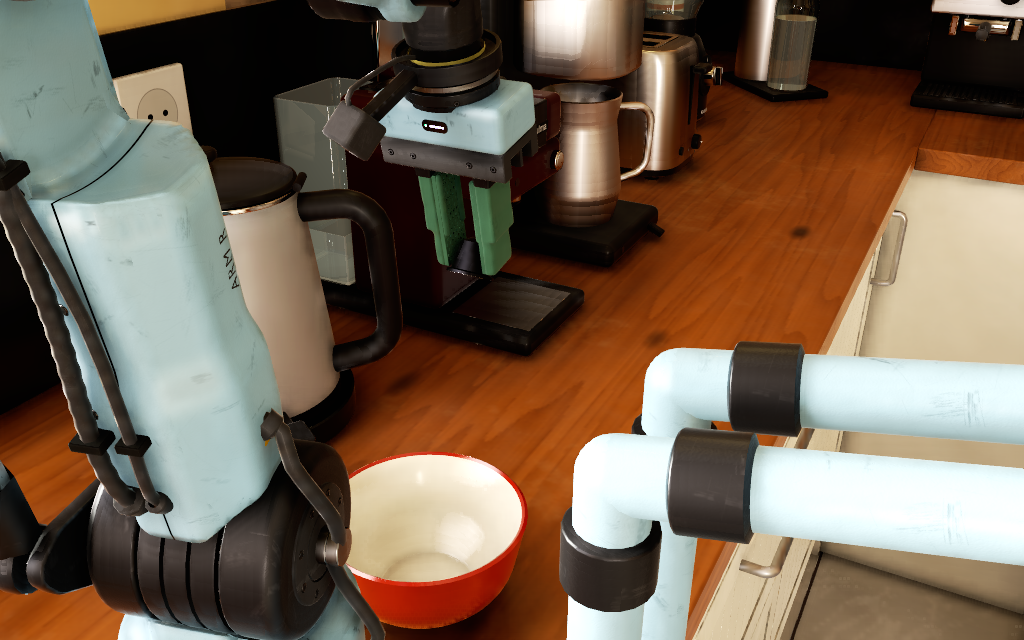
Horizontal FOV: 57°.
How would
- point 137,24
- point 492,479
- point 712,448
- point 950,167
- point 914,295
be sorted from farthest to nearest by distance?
point 914,295, point 950,167, point 137,24, point 492,479, point 712,448

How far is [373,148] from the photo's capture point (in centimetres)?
55.2

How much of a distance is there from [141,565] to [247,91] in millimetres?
767

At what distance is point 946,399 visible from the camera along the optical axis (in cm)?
20.8

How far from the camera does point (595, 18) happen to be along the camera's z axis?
1021 millimetres

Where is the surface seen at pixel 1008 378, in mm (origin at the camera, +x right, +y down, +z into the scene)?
(109, 13, 206)

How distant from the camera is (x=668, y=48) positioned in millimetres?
1351

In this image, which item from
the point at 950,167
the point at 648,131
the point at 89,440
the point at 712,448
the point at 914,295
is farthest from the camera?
the point at 914,295

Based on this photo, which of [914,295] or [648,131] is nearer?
[648,131]

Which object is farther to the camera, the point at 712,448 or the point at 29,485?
the point at 29,485

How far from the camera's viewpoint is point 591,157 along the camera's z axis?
112.0 centimetres

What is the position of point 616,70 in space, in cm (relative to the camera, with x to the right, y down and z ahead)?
(11.8, -28.2, 105.8)

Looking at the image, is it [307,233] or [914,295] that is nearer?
[307,233]

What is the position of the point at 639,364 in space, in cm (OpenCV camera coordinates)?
(12.5, 4.4, 91.9)

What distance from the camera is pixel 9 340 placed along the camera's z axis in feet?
2.703

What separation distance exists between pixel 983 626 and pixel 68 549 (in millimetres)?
1899

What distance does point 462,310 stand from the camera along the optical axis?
977mm

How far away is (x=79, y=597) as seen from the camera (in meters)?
0.634

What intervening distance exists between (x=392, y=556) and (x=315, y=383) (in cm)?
18.8

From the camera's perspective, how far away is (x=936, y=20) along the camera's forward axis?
1.836 m

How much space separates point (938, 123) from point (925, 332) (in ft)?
1.253

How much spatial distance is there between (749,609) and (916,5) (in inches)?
58.69

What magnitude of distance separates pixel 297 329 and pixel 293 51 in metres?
0.447
